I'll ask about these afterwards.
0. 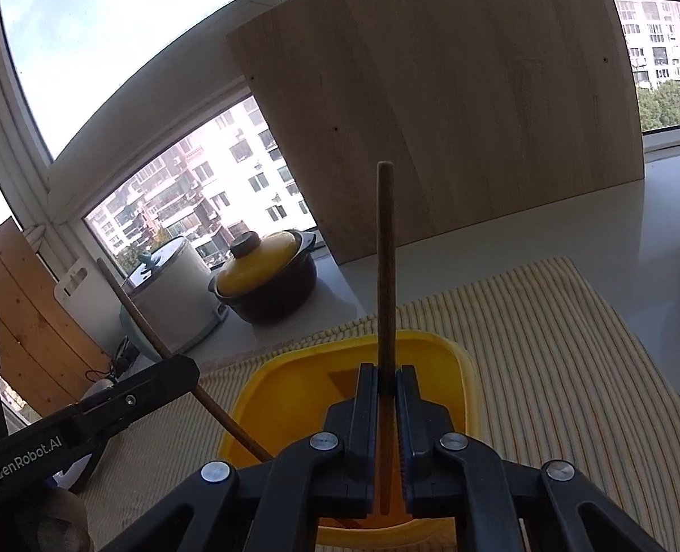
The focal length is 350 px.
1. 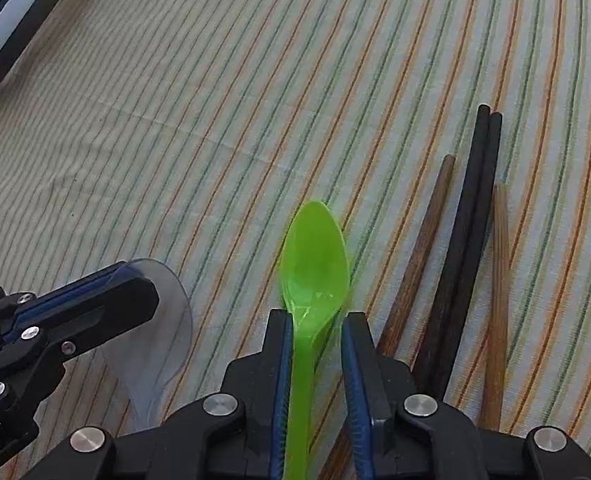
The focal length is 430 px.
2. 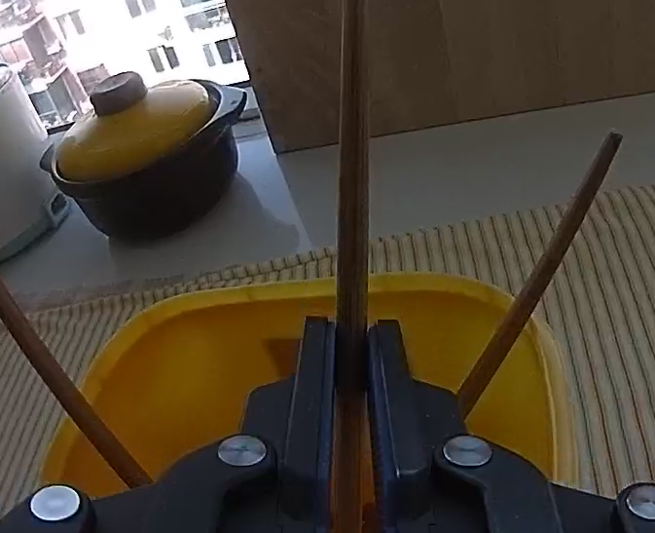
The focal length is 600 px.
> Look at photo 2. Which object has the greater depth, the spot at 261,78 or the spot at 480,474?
The spot at 261,78
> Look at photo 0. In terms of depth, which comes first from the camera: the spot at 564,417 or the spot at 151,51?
The spot at 564,417
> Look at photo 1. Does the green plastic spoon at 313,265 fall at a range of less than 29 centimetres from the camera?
Yep
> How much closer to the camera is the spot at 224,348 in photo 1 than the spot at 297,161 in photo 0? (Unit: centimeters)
34.2 centimetres
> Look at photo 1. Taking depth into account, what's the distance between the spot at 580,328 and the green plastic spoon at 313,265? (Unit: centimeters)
8.7 centimetres
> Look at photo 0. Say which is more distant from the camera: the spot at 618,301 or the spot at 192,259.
The spot at 192,259
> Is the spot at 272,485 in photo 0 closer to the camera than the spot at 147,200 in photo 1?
Yep
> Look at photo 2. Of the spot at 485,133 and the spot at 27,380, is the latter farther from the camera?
Nope
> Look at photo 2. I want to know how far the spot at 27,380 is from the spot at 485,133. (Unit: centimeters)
41.4 centimetres
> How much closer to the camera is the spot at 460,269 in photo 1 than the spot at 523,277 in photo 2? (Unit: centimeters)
22.7 centimetres
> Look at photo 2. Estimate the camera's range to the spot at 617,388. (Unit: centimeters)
27.9 centimetres
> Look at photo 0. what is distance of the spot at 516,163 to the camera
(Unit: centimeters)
43.6 centimetres
